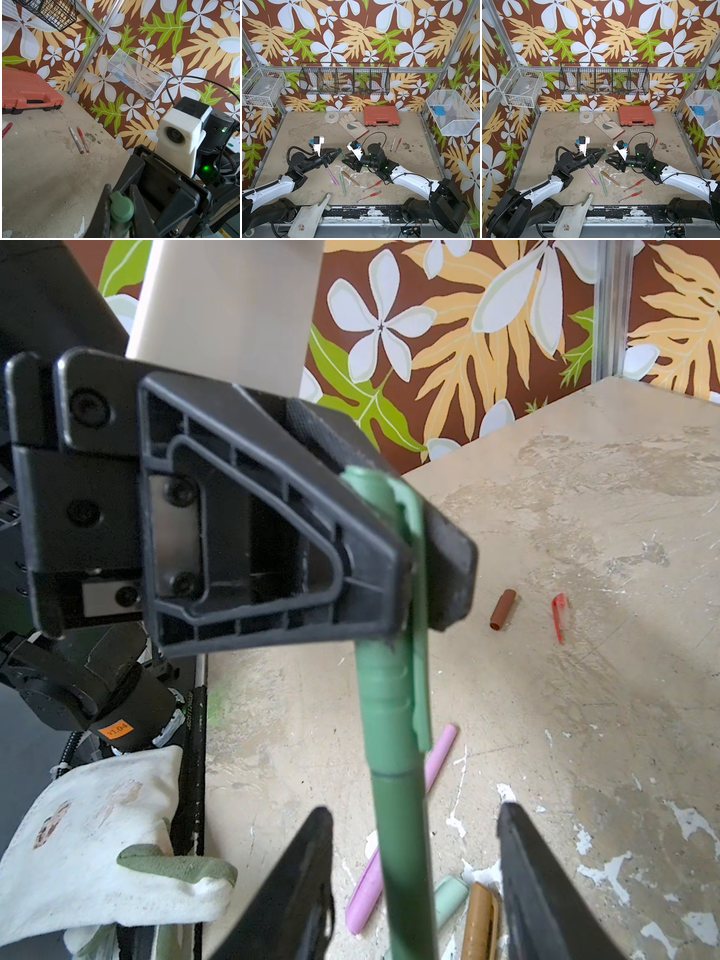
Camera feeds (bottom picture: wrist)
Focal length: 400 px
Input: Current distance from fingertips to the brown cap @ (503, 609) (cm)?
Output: 29.8 centimeters
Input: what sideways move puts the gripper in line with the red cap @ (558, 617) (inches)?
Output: right: 5.1 inches
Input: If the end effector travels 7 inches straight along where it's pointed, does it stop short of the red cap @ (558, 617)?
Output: yep
